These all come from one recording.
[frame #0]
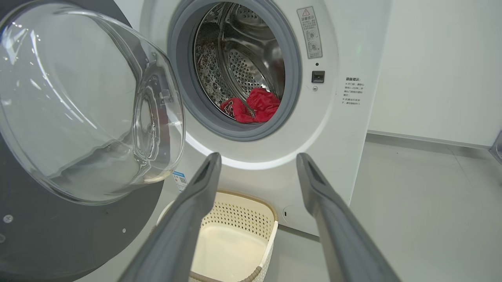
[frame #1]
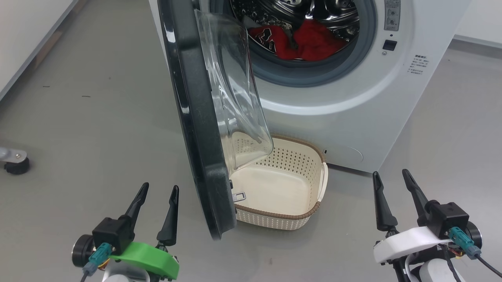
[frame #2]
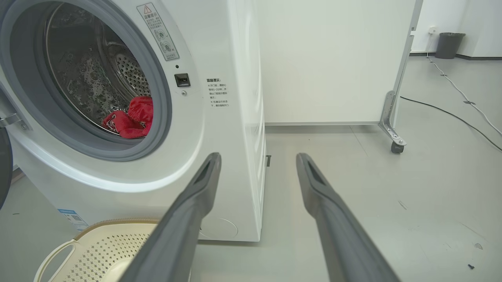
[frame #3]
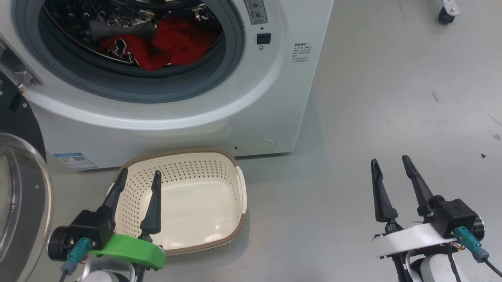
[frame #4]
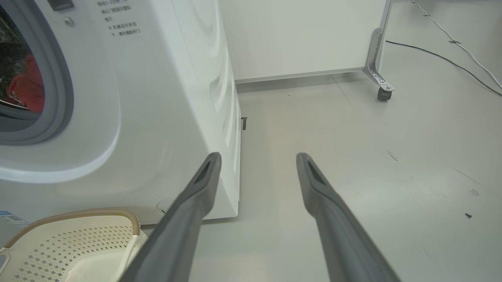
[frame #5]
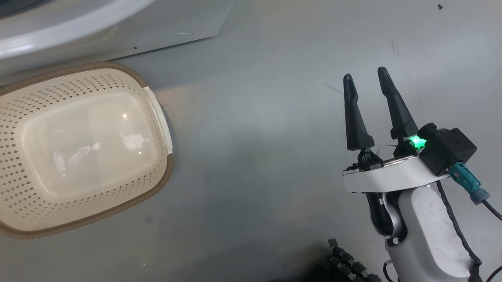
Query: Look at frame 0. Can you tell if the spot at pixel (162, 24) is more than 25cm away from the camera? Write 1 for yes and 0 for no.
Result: 1
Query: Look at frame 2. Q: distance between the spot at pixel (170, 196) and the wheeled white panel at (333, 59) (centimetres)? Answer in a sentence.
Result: Taking depth into account, the spot at pixel (170, 196) and the wheeled white panel at (333, 59) are 79.3cm apart.
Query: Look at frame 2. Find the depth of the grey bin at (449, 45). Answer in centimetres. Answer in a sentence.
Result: The camera sees the grey bin at (449, 45) at a depth of 204.6cm.
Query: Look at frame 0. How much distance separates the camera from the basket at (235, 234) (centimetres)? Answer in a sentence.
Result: The range from the camera to the basket at (235, 234) is 60.7cm.
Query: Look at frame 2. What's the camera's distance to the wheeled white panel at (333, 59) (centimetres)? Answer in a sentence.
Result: The range from the camera to the wheeled white panel at (333, 59) is 78.8cm.
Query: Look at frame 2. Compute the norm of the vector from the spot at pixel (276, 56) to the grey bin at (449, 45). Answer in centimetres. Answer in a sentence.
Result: The direct distance between the spot at pixel (276, 56) and the grey bin at (449, 45) works out to 260.3cm.
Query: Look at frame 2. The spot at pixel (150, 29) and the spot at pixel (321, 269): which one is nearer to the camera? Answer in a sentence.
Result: Depth-wise, of the spot at pixel (150, 29) and the spot at pixel (321, 269), the nearer is the spot at pixel (150, 29).
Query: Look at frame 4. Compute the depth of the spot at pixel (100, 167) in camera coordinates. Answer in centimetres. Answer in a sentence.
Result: The spot at pixel (100, 167) lies at roughly 31.4cm from the camera.
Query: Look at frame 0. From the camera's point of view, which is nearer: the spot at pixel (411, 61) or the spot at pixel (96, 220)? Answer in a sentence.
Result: Looking at the spot at pixel (411, 61) and the spot at pixel (96, 220), what sits nearer the lens is the spot at pixel (96, 220).
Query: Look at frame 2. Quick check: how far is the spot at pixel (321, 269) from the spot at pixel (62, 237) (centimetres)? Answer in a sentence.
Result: The vector from the spot at pixel (321, 269) to the spot at pixel (62, 237) has a length of 81.3cm.
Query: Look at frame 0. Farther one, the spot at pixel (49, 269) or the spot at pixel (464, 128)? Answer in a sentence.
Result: Between the spot at pixel (49, 269) and the spot at pixel (464, 128), the more distant from the lens is the spot at pixel (464, 128).
